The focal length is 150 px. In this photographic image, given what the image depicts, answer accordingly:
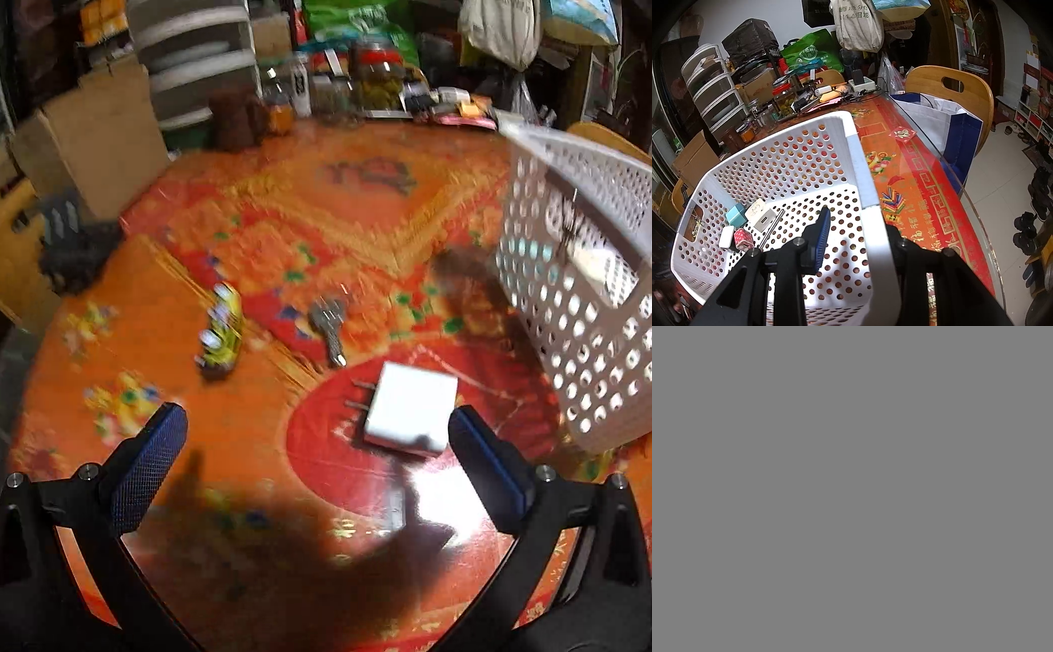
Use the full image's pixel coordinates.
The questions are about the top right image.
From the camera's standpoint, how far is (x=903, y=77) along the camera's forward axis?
0.67 m

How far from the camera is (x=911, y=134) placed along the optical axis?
317 mm

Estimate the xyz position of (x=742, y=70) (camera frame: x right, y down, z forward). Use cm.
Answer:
(-75.3, -71.2, 69.6)

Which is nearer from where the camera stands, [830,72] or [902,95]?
[902,95]

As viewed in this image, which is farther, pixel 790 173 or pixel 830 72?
pixel 830 72

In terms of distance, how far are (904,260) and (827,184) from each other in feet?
0.63

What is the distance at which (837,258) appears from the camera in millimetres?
166

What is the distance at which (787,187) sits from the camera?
0.24 metres

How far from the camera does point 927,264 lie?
0.06 m

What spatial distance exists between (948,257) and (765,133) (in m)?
0.71

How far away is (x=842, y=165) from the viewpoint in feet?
0.73

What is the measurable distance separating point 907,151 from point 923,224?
0.497ft

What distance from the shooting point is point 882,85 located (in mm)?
698

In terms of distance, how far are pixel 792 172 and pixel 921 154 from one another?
0.751 ft

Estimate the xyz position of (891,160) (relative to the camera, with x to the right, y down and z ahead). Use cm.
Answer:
(7.5, -2.3, 27.7)

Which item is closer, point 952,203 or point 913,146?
point 952,203

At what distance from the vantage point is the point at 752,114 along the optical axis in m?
0.59

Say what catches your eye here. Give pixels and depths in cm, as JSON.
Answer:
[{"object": "white charger", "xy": [760, 215], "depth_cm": 21.7}, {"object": "metal rod", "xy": [772, 229], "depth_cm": 21.9}, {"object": "teal cube", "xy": [736, 215], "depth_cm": 22.3}, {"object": "white perforated basket", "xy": [875, 241], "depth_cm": 6.4}, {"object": "wooden chair", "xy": [950, 90], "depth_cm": 41.2}, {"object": "small white block", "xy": [726, 237], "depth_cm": 19.0}]
